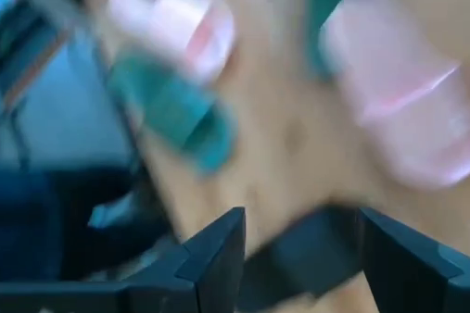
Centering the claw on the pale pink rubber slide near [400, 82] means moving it 149 mm to the right and 23 mm up.
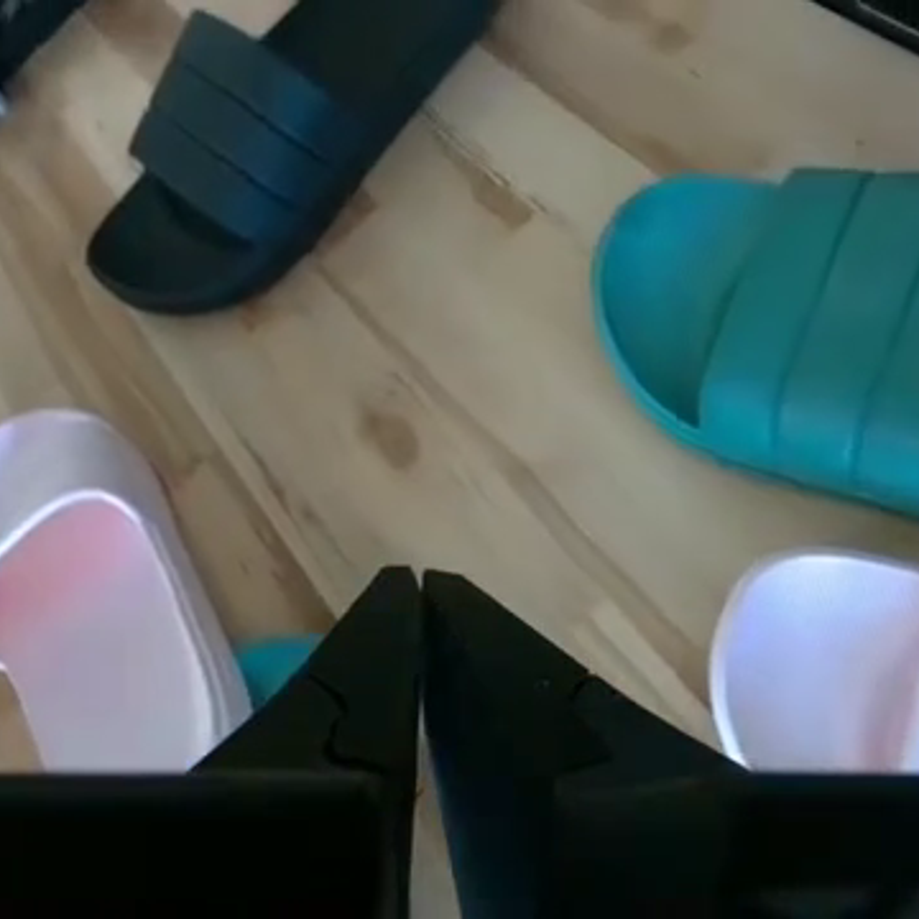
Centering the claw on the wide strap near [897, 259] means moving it 146 mm to the right and 31 mm up.
